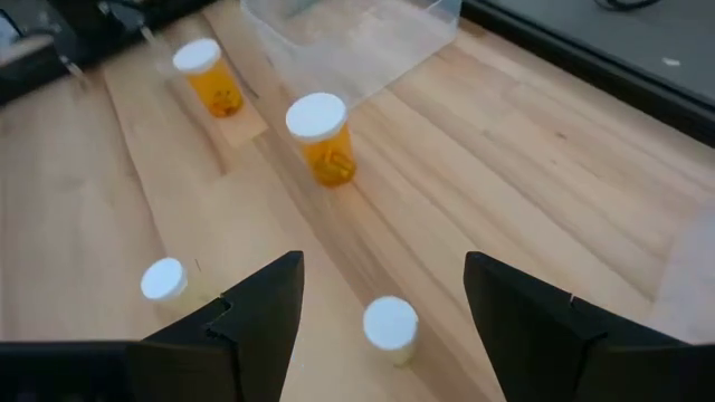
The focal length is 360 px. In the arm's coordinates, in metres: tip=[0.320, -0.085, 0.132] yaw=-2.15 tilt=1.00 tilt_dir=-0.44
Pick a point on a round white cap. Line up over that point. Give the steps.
Round white cap: pixel (164, 280)
Spot straight below the gripper: (410, 338)
Offset right in the image ≈ -0.142 m
Offset up in the image ≈ 0.038 m
Image right, in the arm's axes = (cos(yaw), sin(yaw)) = (cos(-2.15), sin(-2.15)) = (-0.547, -0.837)
Image up, in the arm's axes = (-sin(yaw), cos(yaw)) = (0.837, -0.547)
Move = offset right × image right + offset up × image up = -0.142 × (-0.547, -0.837) + 0.038 × (0.837, -0.547) = (0.109, 0.098) m
New position = tip + move = (0.320, -0.085) + (0.109, 0.098) = (0.429, 0.013) m
Distance to move = √(0.109² + 0.098²) = 0.147 m
Lined up already (within 0.02 m)? 0.147 ≥ 0.02, so no
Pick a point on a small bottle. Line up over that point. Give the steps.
Small bottle: pixel (316, 116)
Spot straight below the gripper: (410, 338)
Offset right in the image ≈ -0.054 m
Offset up in the image ≈ 0.158 m
Image right, in the arm's axes = (cos(yaw), sin(yaw)) = (cos(-2.15), sin(-2.15)) = (-0.547, -0.837)
Image up, in the arm's axes = (-sin(yaw), cos(yaw)) = (0.837, -0.547)
Move = offset right × image right + offset up × image up = -0.054 × (-0.547, -0.837) + 0.158 × (0.837, -0.547) = (0.162, -0.041) m
New position = tip + move = (0.320, -0.085) + (0.162, -0.041) = (0.482, -0.126) m
Distance to move = √(0.162² + (-0.041)²) = 0.167 m
Lined up already (within 0.02 m)? 0.167 ≥ 0.02, so no
